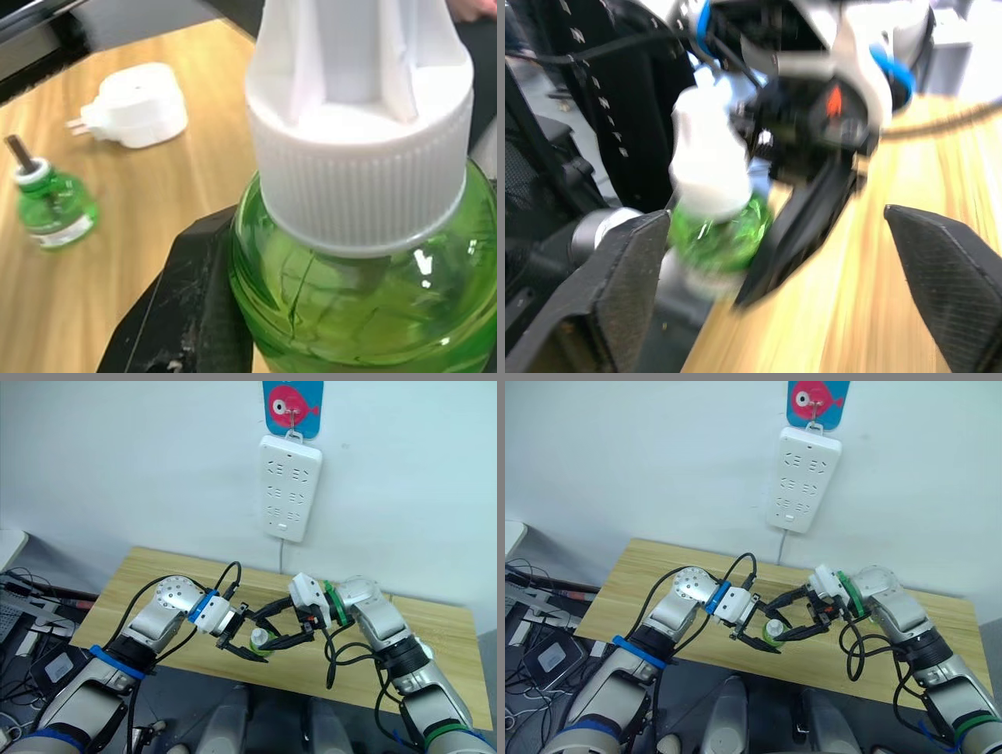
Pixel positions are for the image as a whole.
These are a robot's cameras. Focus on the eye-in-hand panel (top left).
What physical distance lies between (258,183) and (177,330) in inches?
0.89

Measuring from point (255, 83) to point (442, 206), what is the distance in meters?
0.03

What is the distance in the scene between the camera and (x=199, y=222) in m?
0.09

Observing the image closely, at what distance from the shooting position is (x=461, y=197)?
0.214ft

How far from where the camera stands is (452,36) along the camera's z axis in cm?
6.1

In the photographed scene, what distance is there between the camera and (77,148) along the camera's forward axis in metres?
0.41

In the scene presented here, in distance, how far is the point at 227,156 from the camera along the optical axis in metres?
0.38

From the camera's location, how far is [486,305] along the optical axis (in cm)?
6.7

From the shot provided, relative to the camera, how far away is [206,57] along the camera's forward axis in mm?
495

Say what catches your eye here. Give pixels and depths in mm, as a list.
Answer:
- white mosquito repellent heater (136, 105): 384 mm
- white cap (353, 60): 58 mm

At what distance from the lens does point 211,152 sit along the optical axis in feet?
1.28

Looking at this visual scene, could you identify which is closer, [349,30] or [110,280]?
[349,30]

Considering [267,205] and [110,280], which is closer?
[267,205]

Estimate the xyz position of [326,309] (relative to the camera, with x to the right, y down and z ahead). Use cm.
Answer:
(1.0, 1.6, 6.7)

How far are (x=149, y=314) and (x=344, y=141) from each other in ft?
0.11

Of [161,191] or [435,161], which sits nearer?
[435,161]

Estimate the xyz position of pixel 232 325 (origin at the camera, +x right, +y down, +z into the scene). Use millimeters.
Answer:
(-2, 19, 76)

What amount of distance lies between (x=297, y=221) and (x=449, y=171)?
1.9 cm
